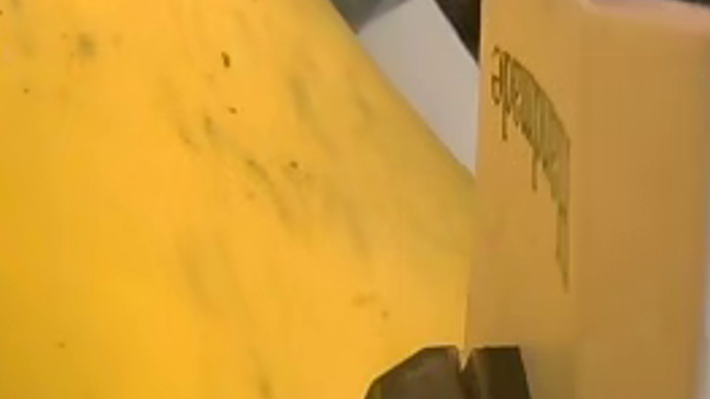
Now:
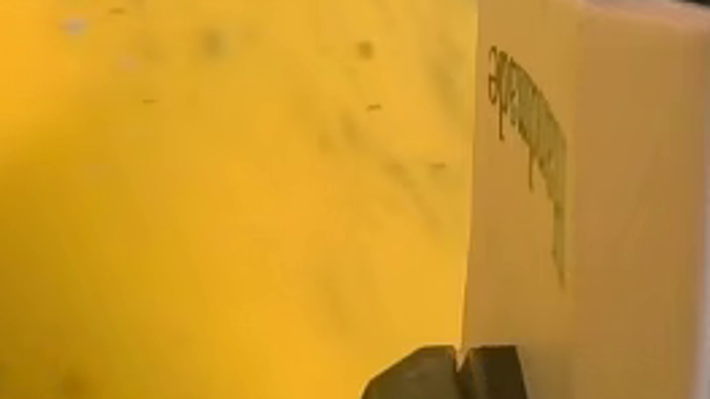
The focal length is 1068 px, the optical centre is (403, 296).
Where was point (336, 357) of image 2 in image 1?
[193, 319]
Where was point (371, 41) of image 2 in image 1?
[231, 52]
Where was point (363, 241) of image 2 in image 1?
[220, 224]
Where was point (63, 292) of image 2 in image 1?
out of view
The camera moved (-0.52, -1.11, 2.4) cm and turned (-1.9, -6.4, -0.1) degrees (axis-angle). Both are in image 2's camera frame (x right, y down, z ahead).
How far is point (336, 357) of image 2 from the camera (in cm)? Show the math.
Match in image 1: (193, 319)
Lens distortion: small
With the camera's turn undone = (193, 319) rotated by (1.9, 6.4, 0.1) degrees = (315, 283)
Parallax in y = 283 - 357 = -74 px
Pixels from centre = 283 - 296 = -13 px
Depth = (focal length · move down - pixels from centre · move ahead) / parallax = (1068 · (-1.11) - (-13) · 2.4) / (-74) = (-1185.48 - (-31.2)) / (-74) = -1154.28 / (-74) = 15.6 cm
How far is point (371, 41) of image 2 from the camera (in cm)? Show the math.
Match in image 1: (231, 52)
Lens distortion: small
With the camera's turn undone = (231, 52) rotated by (1.9, 6.4, 0.1) degrees = (351, 17)
Parallax in y = 17 - 41 = -24 px
Pixels from centre = 17 - 296 = -279 px
Depth = (focal length · move down - pixels from centre · move ahead) / parallax = (1068 · (-1.11) - (-279) · 2.4) / (-24) = (-1185.48 - (-669.6)) / (-24) = -515.88 / (-24) = 21.5 cm
